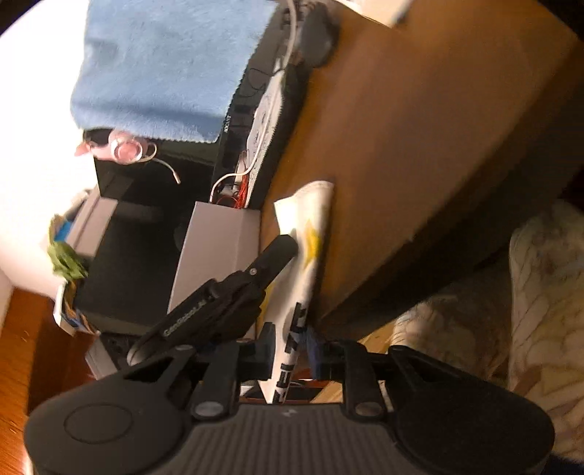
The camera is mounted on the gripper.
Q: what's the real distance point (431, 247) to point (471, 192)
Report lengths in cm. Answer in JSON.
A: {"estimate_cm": 2.9}
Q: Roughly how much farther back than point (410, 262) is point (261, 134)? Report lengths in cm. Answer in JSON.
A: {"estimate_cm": 26.9}
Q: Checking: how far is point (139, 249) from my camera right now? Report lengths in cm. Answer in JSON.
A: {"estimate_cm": 63.2}
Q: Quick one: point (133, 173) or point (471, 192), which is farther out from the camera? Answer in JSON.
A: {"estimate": "point (133, 173)"}
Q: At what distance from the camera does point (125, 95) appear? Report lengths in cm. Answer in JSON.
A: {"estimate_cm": 37.5}
